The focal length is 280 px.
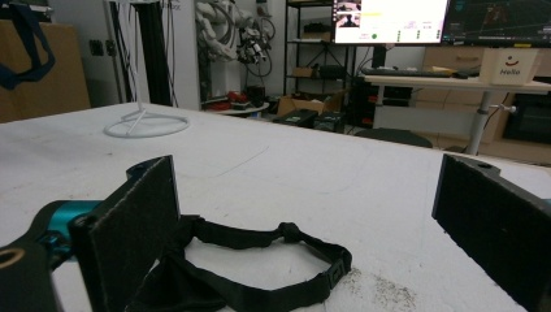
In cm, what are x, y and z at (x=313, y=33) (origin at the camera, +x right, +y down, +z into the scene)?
(42.7, -136.3, 313.9)

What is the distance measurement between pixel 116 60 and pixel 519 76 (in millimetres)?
2440

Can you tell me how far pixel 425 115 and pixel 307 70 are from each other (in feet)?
5.444

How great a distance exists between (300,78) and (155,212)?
3.440m

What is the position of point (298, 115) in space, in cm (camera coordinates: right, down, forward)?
(14.9, -26.6, 186.1)

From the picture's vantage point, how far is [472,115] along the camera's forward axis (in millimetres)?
1671

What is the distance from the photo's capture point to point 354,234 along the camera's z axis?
0.218m

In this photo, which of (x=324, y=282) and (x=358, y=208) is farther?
(x=358, y=208)

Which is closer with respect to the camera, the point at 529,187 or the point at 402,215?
the point at 402,215

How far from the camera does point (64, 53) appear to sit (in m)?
1.872

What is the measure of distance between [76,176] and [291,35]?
334.3 cm

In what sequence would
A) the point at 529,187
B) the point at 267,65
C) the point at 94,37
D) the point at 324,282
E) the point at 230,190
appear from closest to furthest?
the point at 324,282 → the point at 230,190 → the point at 529,187 → the point at 94,37 → the point at 267,65

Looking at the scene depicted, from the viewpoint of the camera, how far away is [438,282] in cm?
17.4

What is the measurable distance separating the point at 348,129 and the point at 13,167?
8.557ft

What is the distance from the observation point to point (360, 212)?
0.813 feet

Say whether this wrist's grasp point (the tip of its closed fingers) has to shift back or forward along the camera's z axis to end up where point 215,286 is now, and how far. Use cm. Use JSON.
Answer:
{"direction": "forward", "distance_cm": 4.3}

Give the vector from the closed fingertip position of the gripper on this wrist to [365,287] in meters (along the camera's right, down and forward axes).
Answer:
(0.046, 0.073, 0.057)

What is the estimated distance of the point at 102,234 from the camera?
0.186 feet

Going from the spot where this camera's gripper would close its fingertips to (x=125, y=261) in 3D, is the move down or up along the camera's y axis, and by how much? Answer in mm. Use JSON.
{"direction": "down", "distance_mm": 18}

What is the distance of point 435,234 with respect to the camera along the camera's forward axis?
8.63 inches

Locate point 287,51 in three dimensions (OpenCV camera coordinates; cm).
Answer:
(14.5, -122.3, 331.4)

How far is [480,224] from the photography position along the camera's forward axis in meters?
0.073

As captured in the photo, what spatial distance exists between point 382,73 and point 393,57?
1.281 metres

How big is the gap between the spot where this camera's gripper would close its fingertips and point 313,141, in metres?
0.325

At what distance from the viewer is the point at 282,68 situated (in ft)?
11.236

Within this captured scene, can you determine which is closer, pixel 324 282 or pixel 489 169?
pixel 489 169

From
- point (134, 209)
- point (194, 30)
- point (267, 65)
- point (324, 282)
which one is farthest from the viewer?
point (267, 65)
